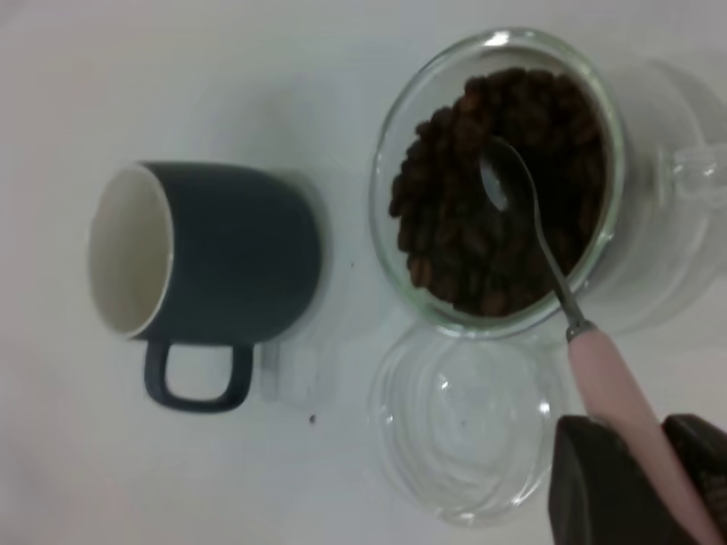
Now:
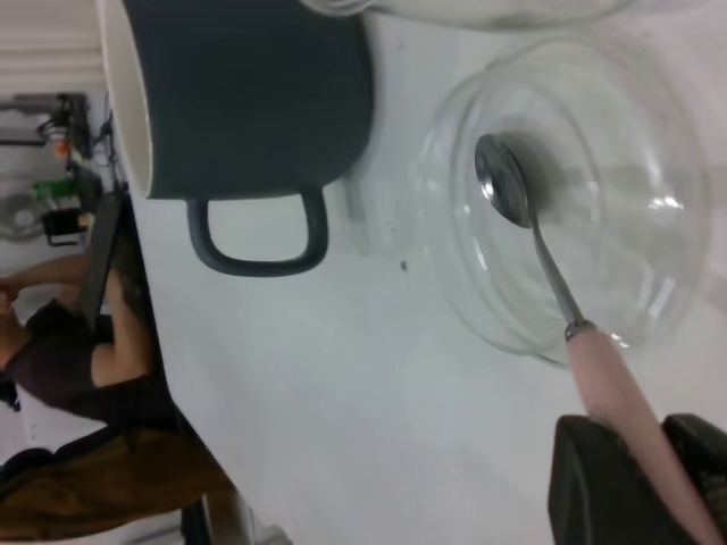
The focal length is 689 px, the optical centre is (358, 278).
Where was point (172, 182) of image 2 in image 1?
[159, 331]
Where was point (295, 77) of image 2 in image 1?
[273, 268]
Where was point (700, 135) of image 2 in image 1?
[569, 400]
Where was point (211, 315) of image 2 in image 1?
[27, 407]
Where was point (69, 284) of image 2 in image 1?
out of view
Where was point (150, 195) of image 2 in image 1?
[132, 337]
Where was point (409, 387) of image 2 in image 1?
[292, 518]
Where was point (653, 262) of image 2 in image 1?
[527, 467]
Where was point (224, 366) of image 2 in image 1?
[30, 461]
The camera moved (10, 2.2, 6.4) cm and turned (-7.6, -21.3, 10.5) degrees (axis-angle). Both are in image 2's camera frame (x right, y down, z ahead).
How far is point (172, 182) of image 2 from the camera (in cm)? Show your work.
Match in image 1: (159, 331)
Lens distortion: small
With the camera's turn undone = (159, 331) rotated by (7.6, 21.3, -10.5) degrees = (424, 250)
Shift in x = 424 - 172 = 252 px
Pixels from centre = 424 - 358 = 66 px
Depth = (focal length * move right - pixels from centre * move ahead) / shift = (689 * 10 - 66 * 6.4) / 252 = (6890 - 422.4) / 252 = 6467.6 / 252 = 25.7 cm
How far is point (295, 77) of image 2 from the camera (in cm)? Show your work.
Match in image 1: (273, 268)
Lens distortion: small
With the camera's turn undone = (273, 268) rotated by (7.6, 21.3, -10.5) degrees = (523, 166)
Shift in x = 523 - 295 = 228 px
Pixels from centre = 523 - 358 = 165 px
Depth = (focal length * move right - pixels from centre * move ahead) / shift = (689 * 10 - 165 * 6.4) / 228 = (6890 - 1056) / 228 = 5834 / 228 = 25.6 cm
